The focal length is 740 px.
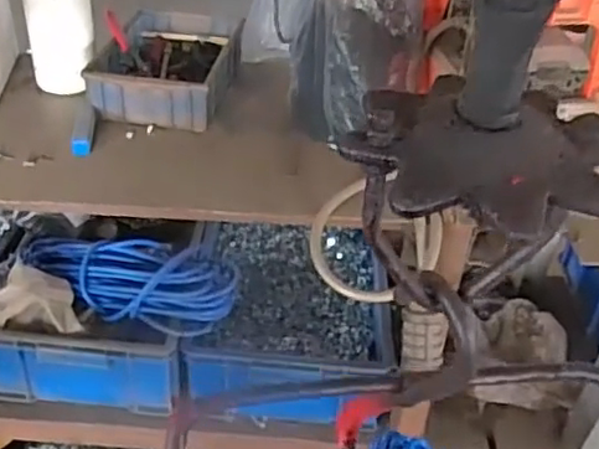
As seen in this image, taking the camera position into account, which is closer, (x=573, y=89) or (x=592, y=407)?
(x=573, y=89)

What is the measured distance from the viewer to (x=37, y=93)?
1053mm

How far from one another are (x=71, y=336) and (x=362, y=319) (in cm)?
44.8

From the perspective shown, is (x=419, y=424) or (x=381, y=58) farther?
(x=419, y=424)

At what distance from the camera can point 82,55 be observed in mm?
1035

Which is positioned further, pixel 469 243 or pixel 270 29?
pixel 270 29

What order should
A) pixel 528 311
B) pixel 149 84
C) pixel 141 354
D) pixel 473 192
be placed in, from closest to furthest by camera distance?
pixel 473 192 < pixel 149 84 < pixel 141 354 < pixel 528 311

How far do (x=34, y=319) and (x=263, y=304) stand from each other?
0.37m

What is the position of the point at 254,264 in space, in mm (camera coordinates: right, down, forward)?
(-79, 70, 1289)

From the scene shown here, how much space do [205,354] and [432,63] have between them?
0.51m

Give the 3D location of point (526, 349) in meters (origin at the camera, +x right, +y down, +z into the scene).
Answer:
(0.338, 0.186, 1.149)

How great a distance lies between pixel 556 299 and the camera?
1.35 m

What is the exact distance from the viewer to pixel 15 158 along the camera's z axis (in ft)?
3.02

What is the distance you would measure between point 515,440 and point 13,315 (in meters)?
0.76

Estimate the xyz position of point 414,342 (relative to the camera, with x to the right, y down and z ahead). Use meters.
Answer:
(0.126, 0.130, 0.833)

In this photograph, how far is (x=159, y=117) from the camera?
98.2 cm

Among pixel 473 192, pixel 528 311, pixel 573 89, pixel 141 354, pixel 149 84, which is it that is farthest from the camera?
pixel 528 311

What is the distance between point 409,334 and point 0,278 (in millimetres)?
633

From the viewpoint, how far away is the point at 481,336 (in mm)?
1162

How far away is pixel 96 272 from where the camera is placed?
1094 mm

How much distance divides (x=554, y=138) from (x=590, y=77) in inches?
27.94

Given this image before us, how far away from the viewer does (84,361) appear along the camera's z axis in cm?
106.1

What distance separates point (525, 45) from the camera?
0.617 ft
